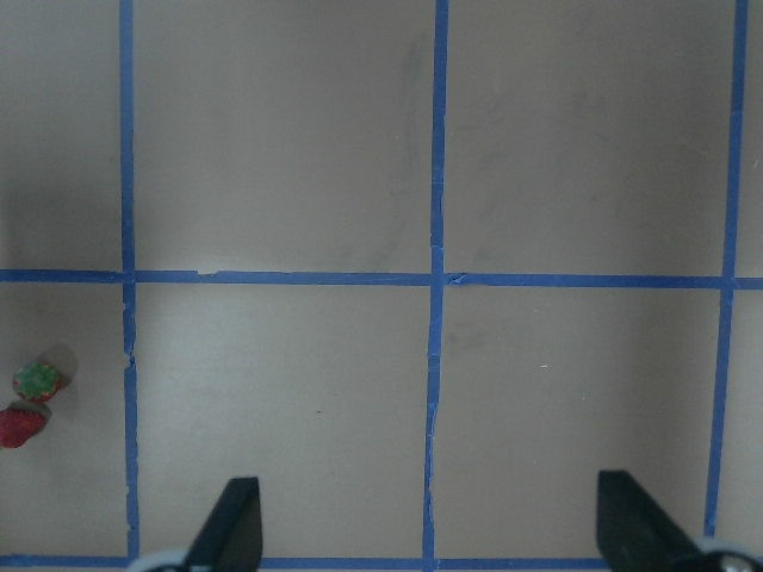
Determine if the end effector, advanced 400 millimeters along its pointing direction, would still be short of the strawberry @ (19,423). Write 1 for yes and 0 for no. 0
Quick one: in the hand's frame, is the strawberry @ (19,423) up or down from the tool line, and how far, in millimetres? 74 millimeters down.
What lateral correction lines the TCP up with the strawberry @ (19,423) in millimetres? 294 millimeters to the left.
